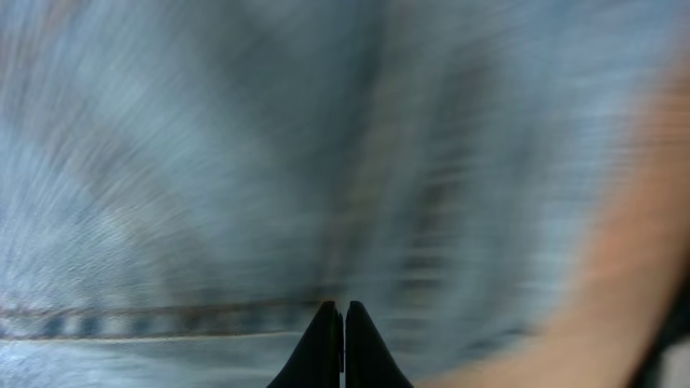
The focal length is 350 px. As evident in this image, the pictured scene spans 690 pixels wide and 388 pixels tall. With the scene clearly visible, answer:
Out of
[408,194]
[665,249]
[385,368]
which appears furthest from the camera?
[665,249]

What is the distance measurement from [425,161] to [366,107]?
41 mm

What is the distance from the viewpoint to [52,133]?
9.6 centimetres

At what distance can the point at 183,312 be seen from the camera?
129 millimetres

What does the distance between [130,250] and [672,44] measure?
32.1 cm

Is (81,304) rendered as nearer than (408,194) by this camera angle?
Yes

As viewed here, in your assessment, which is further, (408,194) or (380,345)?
(408,194)

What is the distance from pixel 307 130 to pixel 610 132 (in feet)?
0.68

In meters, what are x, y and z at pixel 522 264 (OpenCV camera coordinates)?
(0.112, 0.044, 0.221)

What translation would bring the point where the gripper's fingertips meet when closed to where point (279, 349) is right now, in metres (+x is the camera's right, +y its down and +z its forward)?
(-0.028, 0.035, 0.059)

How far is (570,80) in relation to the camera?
0.619ft

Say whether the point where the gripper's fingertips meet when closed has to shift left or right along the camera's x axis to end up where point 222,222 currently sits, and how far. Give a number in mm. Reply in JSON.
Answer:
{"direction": "left", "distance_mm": 43}

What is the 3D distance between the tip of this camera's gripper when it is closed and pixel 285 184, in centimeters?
5.6

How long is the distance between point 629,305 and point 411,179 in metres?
0.31

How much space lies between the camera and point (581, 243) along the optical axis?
9.82 inches

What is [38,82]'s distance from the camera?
92 millimetres

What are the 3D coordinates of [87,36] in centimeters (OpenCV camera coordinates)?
(-6.9, -4.3, 9.3)

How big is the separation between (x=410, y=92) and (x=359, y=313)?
0.10 m

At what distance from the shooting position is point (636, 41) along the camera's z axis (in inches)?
8.05

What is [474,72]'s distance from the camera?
15.6 centimetres

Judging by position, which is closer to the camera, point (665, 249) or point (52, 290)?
point (52, 290)

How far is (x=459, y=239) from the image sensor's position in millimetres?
185

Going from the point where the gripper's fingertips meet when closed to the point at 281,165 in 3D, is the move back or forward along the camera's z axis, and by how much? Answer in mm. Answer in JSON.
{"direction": "forward", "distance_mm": 34}

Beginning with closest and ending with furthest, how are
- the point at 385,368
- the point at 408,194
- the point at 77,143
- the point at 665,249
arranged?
1. the point at 385,368
2. the point at 77,143
3. the point at 408,194
4. the point at 665,249

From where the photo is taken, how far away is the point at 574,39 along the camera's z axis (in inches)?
7.05

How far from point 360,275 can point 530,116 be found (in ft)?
0.40

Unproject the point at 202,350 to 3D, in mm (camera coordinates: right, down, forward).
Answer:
(-57, 62, 138)
